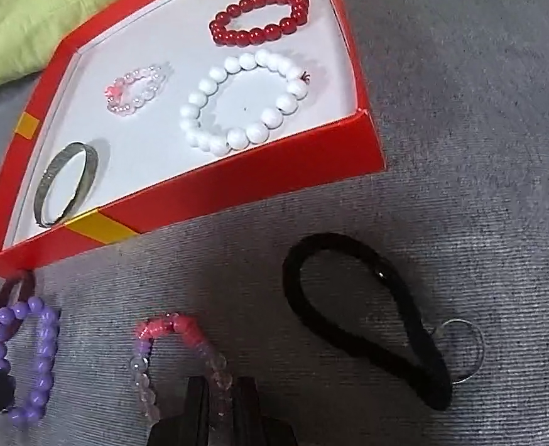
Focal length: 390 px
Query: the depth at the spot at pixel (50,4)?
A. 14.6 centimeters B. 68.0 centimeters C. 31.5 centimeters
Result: C. 31.5 centimeters
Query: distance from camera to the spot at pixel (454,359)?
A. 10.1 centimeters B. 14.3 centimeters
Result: A. 10.1 centimeters
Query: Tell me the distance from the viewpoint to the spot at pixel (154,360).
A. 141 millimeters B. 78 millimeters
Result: A. 141 millimeters
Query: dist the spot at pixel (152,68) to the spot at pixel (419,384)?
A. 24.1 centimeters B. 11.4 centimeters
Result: A. 24.1 centimeters
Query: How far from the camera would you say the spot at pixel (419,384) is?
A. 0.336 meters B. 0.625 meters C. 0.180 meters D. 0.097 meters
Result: D. 0.097 meters
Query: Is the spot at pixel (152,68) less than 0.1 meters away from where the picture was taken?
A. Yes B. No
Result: B. No
